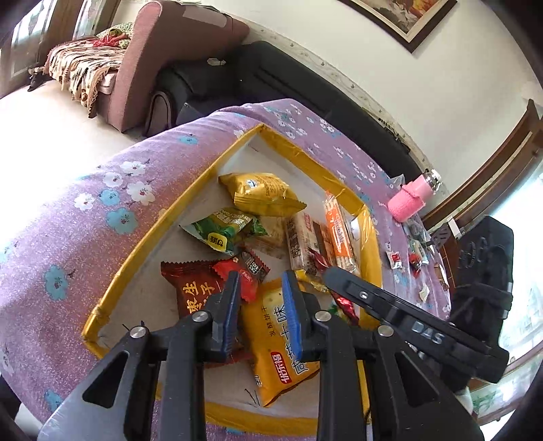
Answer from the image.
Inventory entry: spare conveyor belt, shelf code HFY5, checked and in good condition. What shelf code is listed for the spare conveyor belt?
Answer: Shelf code HFY5.
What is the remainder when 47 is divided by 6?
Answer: The remainder is 5.
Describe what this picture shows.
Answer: A black robotic gripper reaches over an open box of colourful wrapped packets on a table, with dark seating in the background.
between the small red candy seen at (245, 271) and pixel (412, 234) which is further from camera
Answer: pixel (412, 234)
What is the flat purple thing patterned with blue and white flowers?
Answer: It is a floral cloth covering the table.
